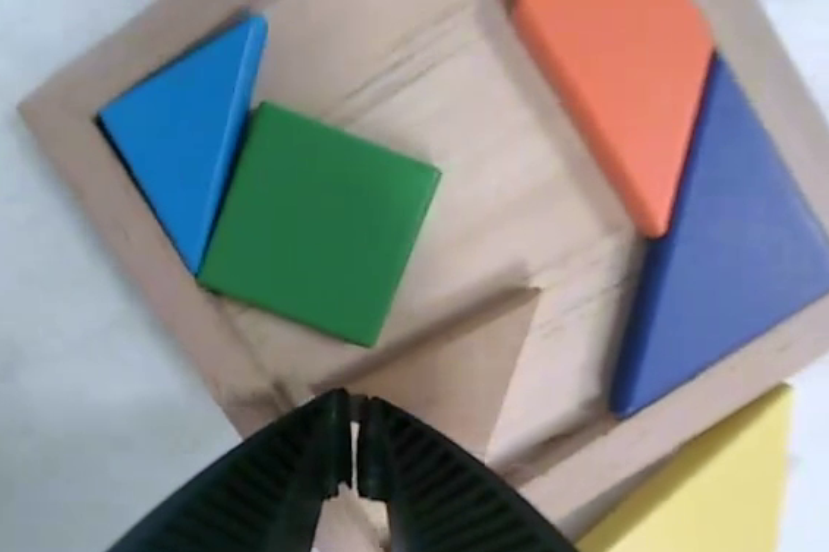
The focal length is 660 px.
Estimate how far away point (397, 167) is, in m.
0.119
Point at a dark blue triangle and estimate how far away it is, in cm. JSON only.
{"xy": [734, 255], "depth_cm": 12.5}
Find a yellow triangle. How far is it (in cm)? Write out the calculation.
Position in the image: (697, 549)
Edges: (613, 510), (779, 528)
Span in the image = sqrt((779 - 613)^2 + (528 - 510)^2) = 167 px
True span: about 3.3 cm
Distance = focal length * true span / span in the image = 660 * 3.3 / 167 = 13.0 cm
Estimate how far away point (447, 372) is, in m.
0.129
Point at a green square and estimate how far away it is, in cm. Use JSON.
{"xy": [320, 221], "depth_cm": 12.1}
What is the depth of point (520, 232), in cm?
12.8
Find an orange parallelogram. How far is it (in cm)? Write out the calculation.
Position in the image: (617, 85)
Edges: (570, 112), (709, 26)
Span in the image = sqrt((709 - 570)^2 + (112 - 26)^2) = 163 px
True span: about 2.8 cm
Distance = focal length * true span / span in the image = 660 * 2.8 / 163 = 11.3 cm
